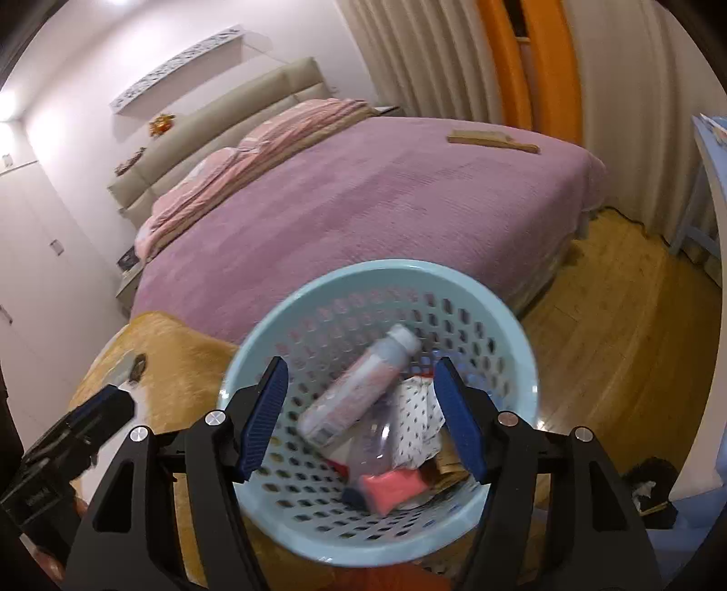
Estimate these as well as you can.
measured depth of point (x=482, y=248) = 51.7 cm
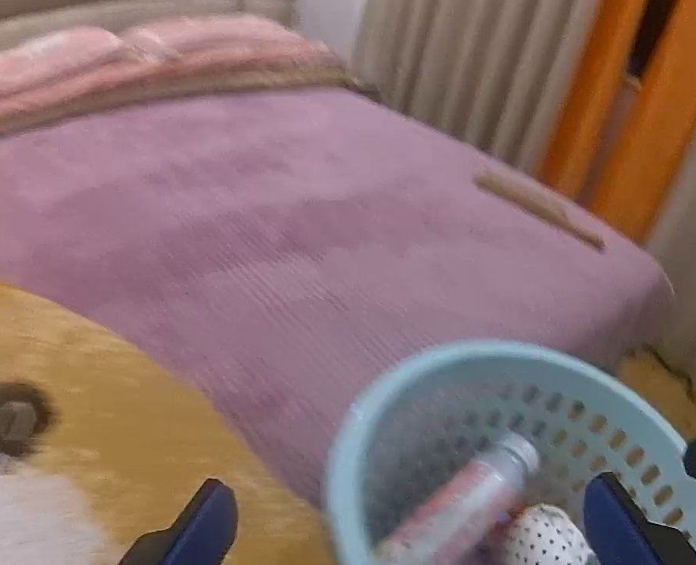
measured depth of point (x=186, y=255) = 67.9 cm
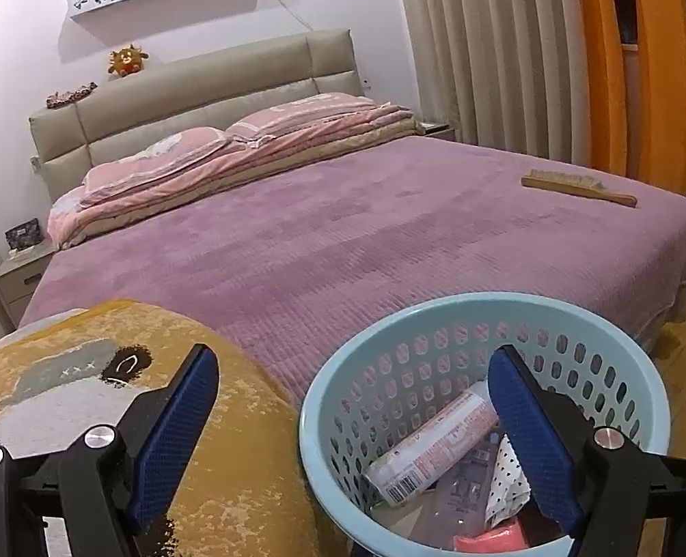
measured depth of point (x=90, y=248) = 134.9 cm
